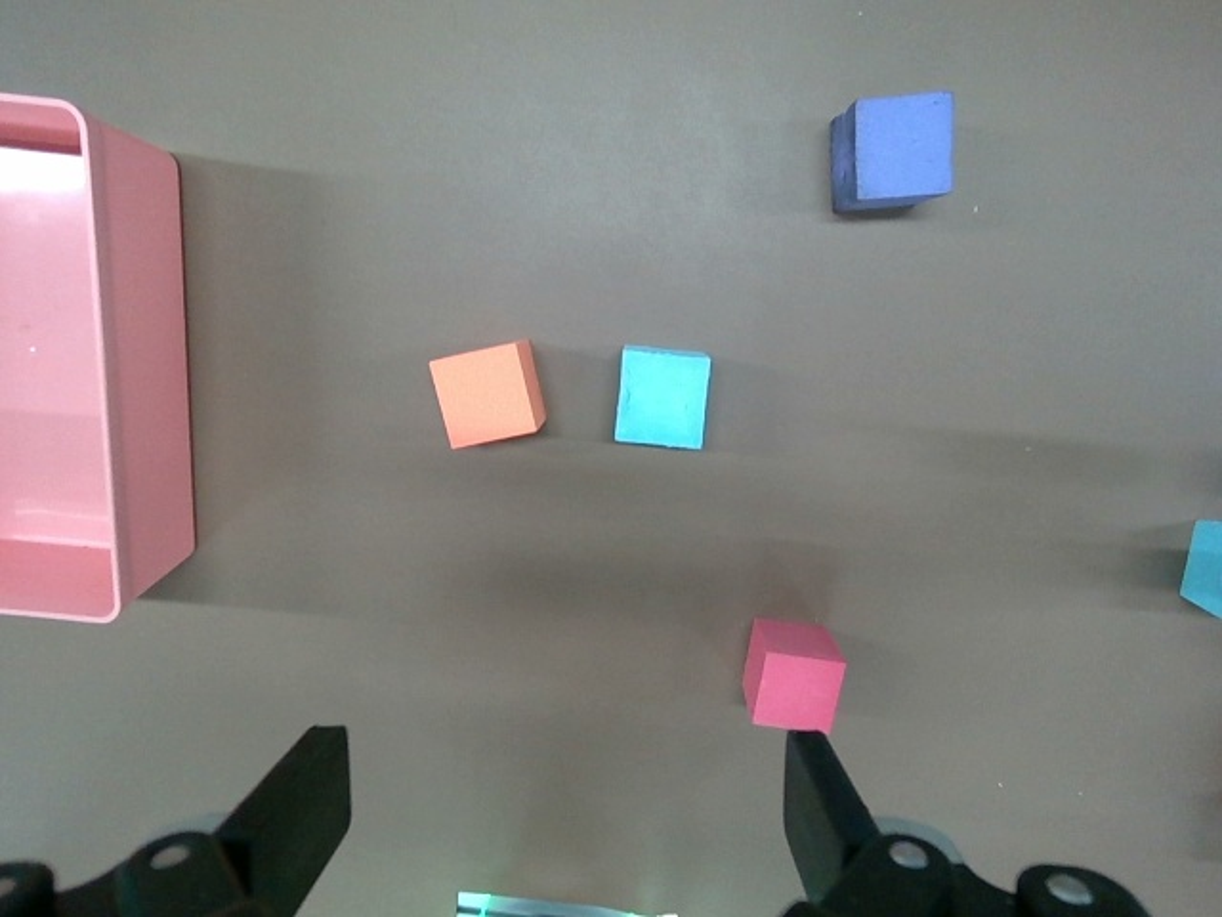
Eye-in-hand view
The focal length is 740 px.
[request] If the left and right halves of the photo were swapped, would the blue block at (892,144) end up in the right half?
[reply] No
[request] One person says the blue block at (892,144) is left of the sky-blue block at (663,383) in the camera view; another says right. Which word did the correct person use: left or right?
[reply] Right
